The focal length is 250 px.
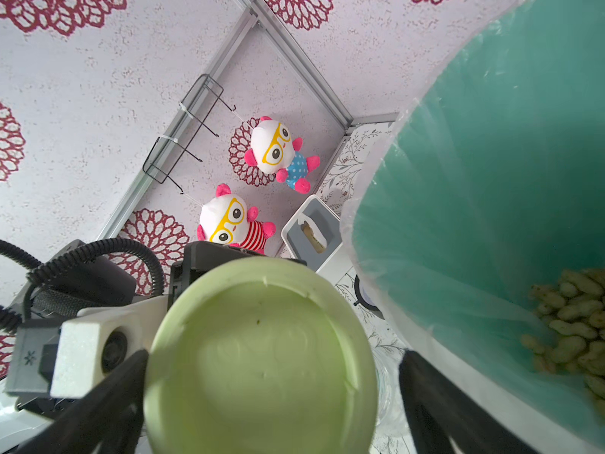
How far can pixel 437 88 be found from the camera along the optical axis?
0.658ft

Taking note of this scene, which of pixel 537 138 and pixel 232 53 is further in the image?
pixel 232 53

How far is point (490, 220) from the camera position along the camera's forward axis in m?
0.25

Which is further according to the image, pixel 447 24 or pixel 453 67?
pixel 447 24

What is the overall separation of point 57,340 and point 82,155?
21.34 inches

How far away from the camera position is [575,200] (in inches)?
9.72

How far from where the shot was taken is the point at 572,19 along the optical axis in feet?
0.56

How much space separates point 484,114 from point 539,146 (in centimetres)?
5.5

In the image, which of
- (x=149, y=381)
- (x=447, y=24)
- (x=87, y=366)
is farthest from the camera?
(x=447, y=24)

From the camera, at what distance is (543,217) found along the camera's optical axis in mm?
261

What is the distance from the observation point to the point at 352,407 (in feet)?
0.27

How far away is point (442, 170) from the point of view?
21.8 centimetres

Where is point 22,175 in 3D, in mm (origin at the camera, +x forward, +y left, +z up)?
(433, 541, 92)

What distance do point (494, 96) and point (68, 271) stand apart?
0.33 meters

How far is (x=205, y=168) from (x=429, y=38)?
20.25 inches

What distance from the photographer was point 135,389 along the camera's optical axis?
0.08 meters

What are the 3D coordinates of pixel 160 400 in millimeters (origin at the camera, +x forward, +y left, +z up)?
(75, 44, -50)
